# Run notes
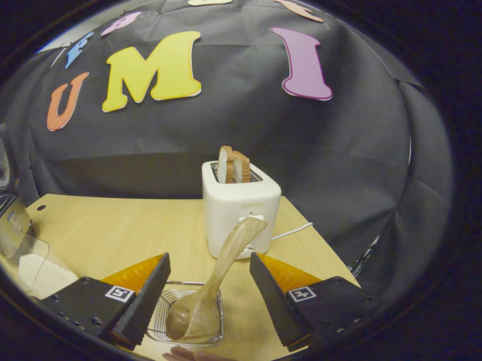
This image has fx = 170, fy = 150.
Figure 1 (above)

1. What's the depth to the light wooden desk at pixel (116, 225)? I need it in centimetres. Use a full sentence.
The light wooden desk at pixel (116, 225) lies at roughly 33.1 centimetres from the camera.
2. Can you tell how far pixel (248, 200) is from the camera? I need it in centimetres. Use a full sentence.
From the viewpoint of this photo, pixel (248, 200) is 23.2 centimetres away.
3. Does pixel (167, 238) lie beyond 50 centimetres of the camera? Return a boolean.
False
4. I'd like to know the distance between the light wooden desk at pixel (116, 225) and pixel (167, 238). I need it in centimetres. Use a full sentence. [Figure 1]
From the light wooden desk at pixel (116, 225) to pixel (167, 238) it is 16.4 centimetres.
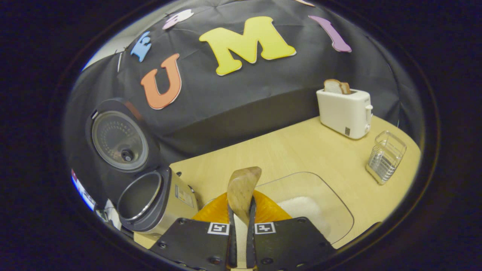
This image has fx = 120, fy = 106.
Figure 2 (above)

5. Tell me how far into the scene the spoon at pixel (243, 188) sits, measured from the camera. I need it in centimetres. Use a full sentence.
By my estimate, the spoon at pixel (243, 188) is 10.3 centimetres from the camera.
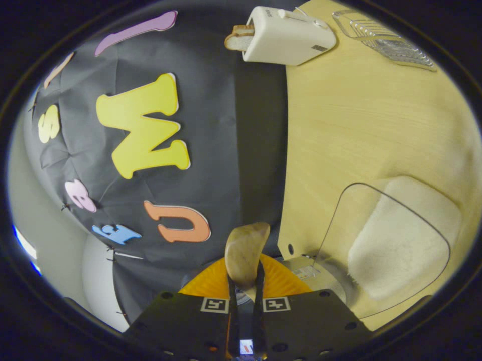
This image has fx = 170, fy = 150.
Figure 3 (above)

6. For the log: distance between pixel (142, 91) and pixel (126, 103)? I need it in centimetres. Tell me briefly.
The 3D distance between pixel (142, 91) and pixel (126, 103) comes to 6.7 centimetres.
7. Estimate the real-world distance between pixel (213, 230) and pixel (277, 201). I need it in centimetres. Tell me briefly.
The estimated distance from pixel (277, 201) to pixel (213, 230) is 35.9 centimetres.
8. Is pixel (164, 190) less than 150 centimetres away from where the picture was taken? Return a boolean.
True
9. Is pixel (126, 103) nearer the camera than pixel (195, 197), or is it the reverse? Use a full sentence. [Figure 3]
When pixel (126, 103) and pixel (195, 197) are compared by distance to the camera, the closer is pixel (126, 103).
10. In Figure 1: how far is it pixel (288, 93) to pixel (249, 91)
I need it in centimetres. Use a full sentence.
Measured point to point, pixel (288, 93) and pixel (249, 91) are 10.4 centimetres apart.
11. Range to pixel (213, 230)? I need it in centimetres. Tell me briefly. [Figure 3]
In camera coordinates, pixel (213, 230) has a depth of 79.7 centimetres.
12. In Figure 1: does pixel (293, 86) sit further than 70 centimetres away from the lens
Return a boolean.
False
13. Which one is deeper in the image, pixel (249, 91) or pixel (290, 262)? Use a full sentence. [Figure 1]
Checking pixel (290, 262) against pixel (249, 91), the farther from the camera turns out to be pixel (249, 91).
